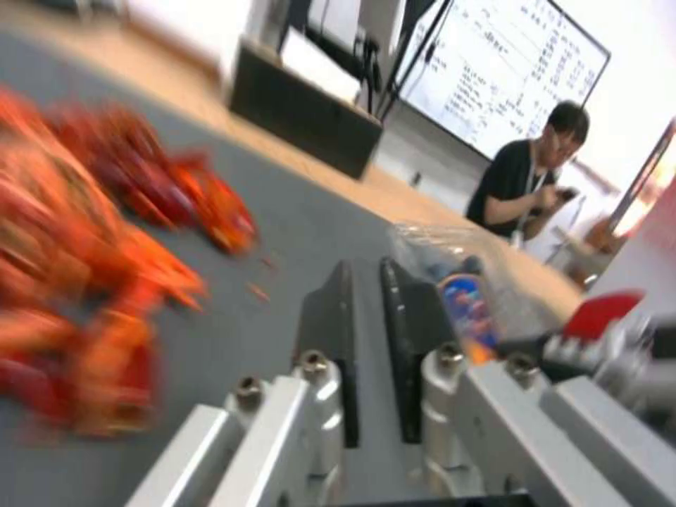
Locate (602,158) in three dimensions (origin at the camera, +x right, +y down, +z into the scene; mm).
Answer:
(2267, -639, 2912)

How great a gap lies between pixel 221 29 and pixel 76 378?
546 millimetres

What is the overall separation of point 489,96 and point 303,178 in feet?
8.551

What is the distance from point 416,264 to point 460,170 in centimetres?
288.2

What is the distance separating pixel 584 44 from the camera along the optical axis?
2563mm

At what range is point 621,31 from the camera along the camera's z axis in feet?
8.338

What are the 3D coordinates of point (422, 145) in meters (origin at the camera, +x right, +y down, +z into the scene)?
(0.720, -0.716, 2.927)

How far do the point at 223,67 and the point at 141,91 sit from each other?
218mm

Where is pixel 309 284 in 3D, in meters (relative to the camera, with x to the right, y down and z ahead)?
(-0.023, 0.016, 0.278)

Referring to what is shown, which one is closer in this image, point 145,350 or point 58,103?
point 145,350

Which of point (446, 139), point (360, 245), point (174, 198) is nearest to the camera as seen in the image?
point (174, 198)

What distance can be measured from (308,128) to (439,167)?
2.730m

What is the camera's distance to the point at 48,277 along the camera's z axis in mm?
145

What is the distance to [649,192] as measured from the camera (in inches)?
52.51

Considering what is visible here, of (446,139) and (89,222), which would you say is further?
(446,139)

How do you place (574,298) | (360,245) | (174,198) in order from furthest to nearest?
(574,298)
(360,245)
(174,198)

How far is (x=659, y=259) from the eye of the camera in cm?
39.9

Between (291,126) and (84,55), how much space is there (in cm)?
25.3

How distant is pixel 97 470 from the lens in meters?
0.125

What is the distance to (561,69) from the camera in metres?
2.610

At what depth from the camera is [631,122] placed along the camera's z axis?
282.7cm

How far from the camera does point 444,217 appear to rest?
695 mm

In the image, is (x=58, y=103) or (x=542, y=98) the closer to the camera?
(x=58, y=103)
